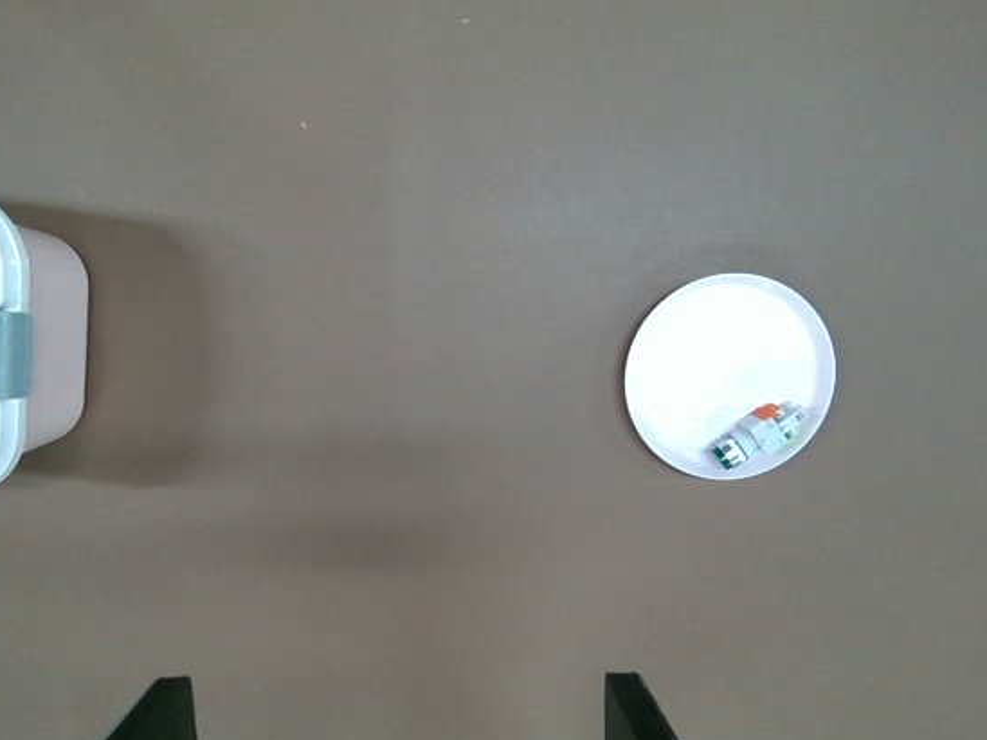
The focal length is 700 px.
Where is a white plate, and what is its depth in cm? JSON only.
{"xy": [735, 342], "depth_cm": 62.8}
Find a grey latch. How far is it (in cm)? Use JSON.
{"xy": [2, 332], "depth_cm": 51.1}
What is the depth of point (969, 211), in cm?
60.2
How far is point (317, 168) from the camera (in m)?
0.630
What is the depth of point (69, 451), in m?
0.688
